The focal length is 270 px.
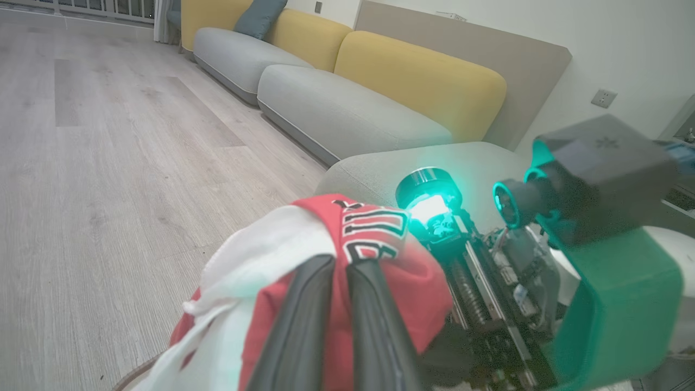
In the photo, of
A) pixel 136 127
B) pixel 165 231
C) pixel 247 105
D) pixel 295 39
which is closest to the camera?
pixel 165 231

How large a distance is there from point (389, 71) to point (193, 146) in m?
1.263

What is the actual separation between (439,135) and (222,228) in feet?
3.494

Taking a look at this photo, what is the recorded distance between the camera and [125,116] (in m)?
1.335

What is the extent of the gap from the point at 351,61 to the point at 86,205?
179.1 centimetres

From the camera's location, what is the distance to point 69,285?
23.09 inches

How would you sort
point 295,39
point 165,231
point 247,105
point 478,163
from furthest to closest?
point 295,39, point 247,105, point 478,163, point 165,231

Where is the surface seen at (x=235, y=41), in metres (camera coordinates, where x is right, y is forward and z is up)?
(-0.861, 2.071, 1.154)

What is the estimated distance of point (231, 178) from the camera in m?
1.130

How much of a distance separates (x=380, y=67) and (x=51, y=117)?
178.4 cm

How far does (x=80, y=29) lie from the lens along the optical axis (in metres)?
2.597

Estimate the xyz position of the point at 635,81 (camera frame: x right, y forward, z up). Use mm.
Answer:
(1478, 1259, 538)

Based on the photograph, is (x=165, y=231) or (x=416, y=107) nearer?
(x=165, y=231)

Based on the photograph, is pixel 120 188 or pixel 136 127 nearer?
pixel 120 188

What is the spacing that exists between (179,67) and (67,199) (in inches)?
79.67

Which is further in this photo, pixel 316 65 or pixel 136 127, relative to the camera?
pixel 316 65

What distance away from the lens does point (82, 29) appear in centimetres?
260.9

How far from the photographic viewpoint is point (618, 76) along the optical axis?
1.304 meters

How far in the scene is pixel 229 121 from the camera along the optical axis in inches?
64.76

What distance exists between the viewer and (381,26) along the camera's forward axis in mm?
2109

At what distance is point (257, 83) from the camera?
1.840m

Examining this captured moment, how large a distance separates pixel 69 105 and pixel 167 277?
4.195 ft

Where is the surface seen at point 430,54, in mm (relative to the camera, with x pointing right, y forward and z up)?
(513, 1584, 801)
